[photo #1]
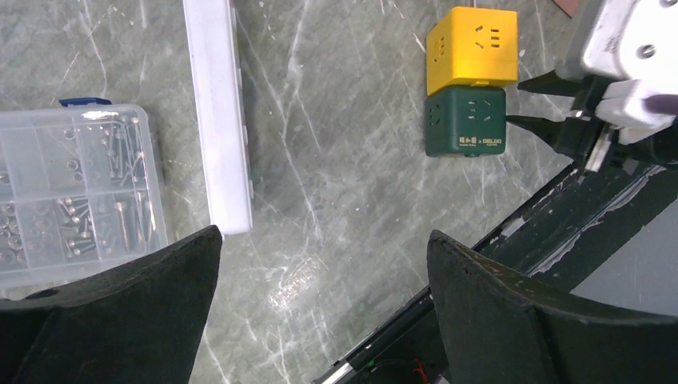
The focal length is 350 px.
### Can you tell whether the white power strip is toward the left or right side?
left

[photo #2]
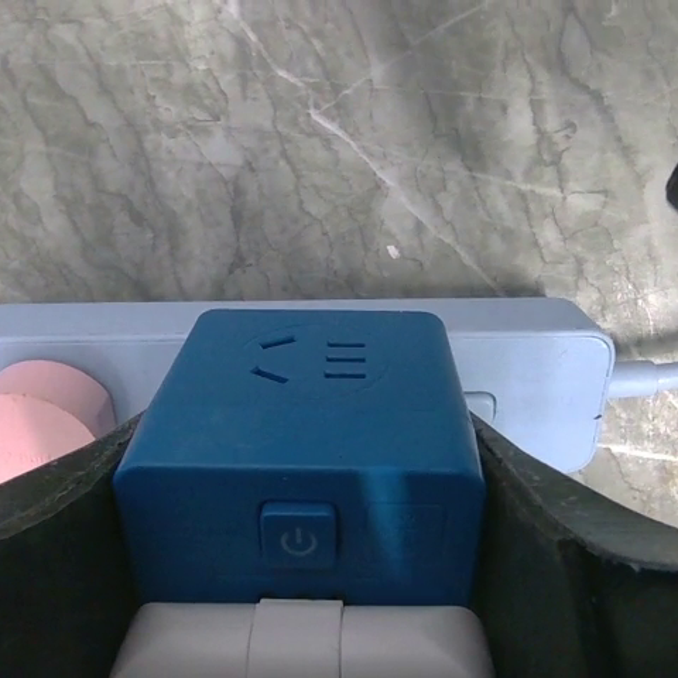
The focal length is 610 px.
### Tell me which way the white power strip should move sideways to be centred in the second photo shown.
left

